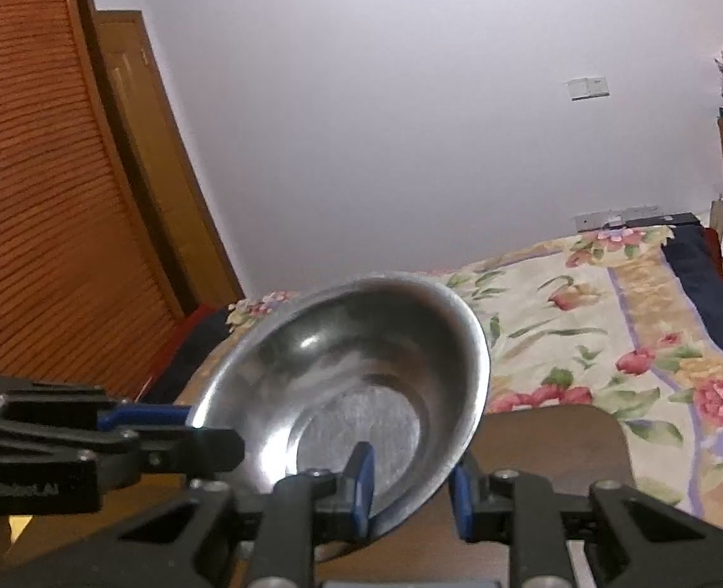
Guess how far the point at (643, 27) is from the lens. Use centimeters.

144.8 cm

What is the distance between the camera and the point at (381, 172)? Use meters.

2.093 m

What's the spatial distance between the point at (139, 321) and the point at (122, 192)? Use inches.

15.5 in

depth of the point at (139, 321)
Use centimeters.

127.8 cm

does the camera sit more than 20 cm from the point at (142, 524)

no

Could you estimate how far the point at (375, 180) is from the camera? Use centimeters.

211.5 cm

